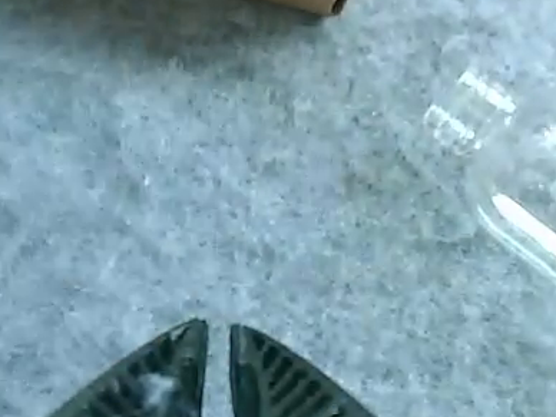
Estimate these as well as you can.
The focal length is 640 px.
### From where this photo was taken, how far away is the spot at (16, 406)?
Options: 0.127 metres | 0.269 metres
0.127 metres

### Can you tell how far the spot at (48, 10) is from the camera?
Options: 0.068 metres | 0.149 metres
0.149 metres

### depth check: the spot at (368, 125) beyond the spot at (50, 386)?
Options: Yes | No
Yes

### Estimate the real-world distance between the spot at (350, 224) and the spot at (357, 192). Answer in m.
0.008 metres

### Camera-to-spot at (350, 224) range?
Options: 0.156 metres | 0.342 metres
0.156 metres

